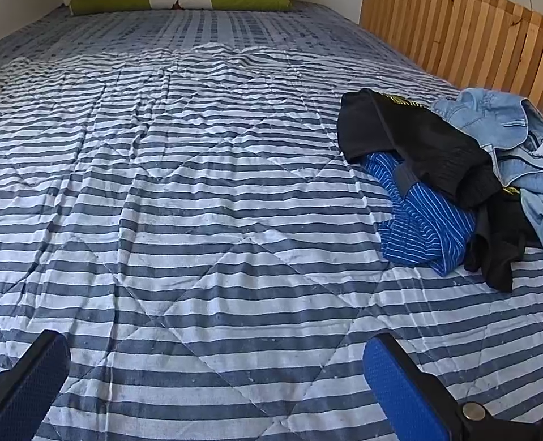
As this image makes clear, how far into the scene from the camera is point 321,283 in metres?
0.255

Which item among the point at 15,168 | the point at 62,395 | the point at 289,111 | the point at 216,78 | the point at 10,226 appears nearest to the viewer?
the point at 62,395

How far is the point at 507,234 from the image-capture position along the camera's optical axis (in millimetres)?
313

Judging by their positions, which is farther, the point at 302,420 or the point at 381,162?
the point at 381,162

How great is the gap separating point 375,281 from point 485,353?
11.3 centimetres

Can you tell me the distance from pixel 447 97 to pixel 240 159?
0.536m

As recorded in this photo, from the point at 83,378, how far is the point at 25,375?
5.08 inches

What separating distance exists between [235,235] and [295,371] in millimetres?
120

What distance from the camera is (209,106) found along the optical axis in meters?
0.434

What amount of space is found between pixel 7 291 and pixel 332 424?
25.1cm

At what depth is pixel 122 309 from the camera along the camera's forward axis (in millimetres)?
215

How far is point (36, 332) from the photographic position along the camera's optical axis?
7.33 inches

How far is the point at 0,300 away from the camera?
0.649 feet

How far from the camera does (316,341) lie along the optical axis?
219 millimetres

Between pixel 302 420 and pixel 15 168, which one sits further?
pixel 15 168

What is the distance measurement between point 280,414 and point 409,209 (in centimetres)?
21.7

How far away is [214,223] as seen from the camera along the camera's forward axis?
284 millimetres

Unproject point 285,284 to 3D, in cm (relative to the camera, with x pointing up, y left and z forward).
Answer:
(-4.6, -1.1, 25.0)

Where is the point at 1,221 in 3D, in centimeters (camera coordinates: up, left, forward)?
(0.1, 24.9, 25.3)

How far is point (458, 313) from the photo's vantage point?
24.9 cm

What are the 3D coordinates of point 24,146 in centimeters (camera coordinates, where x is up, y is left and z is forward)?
(9.7, 29.9, 34.2)

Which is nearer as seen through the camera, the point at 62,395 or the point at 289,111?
the point at 62,395

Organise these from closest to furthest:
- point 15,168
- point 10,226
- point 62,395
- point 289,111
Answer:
1. point 62,395
2. point 10,226
3. point 15,168
4. point 289,111
